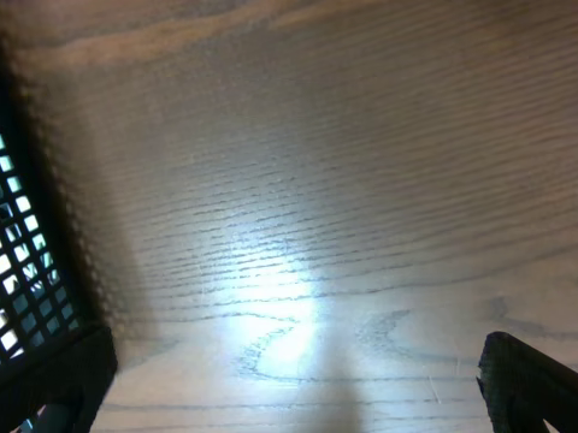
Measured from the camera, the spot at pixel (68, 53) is 22.1 centimeters away.
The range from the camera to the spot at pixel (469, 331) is 24.9 centimeters.
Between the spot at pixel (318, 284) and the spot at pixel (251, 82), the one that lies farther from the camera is the spot at pixel (318, 284).
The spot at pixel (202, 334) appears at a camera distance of 27.6 centimeters.
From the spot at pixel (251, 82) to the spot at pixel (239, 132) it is 2.9 centimeters.
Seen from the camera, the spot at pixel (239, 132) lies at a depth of 22.5 centimeters.
